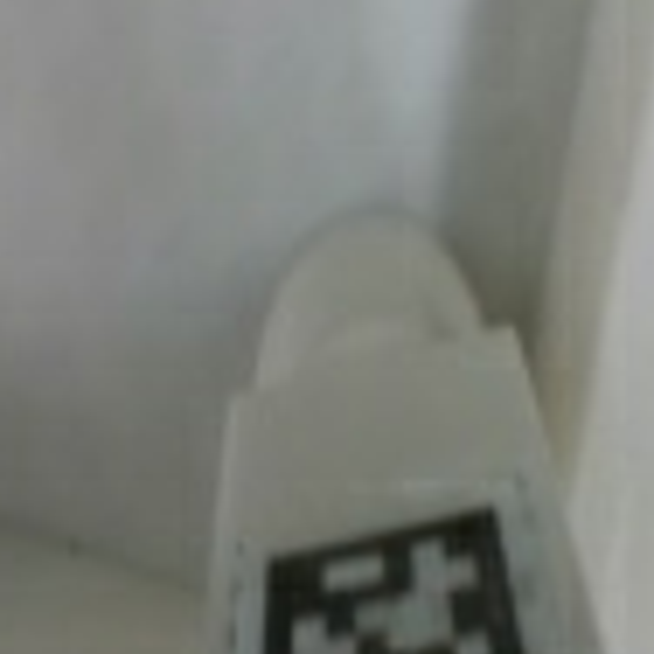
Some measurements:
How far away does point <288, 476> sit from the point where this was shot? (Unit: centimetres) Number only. 10.5
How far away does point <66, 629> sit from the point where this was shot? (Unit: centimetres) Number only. 14.2
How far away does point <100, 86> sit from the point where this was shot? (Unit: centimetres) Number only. 14.1
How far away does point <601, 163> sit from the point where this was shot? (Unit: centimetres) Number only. 12.7
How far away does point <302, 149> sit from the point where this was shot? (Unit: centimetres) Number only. 14.2
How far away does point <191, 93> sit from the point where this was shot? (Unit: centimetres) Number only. 14.1
